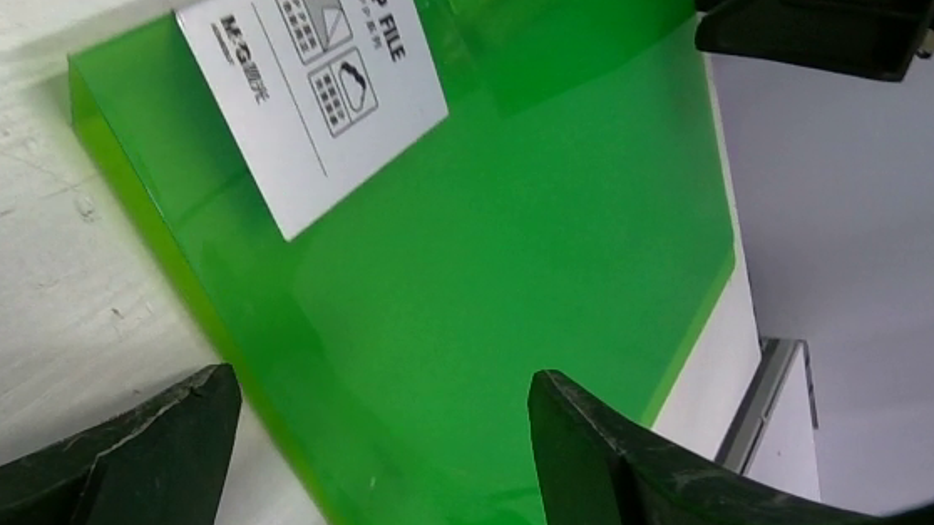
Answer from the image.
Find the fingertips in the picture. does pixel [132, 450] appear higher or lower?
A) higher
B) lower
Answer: B
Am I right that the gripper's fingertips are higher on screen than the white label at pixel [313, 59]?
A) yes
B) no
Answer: B
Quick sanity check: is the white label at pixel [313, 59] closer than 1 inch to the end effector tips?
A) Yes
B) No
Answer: B
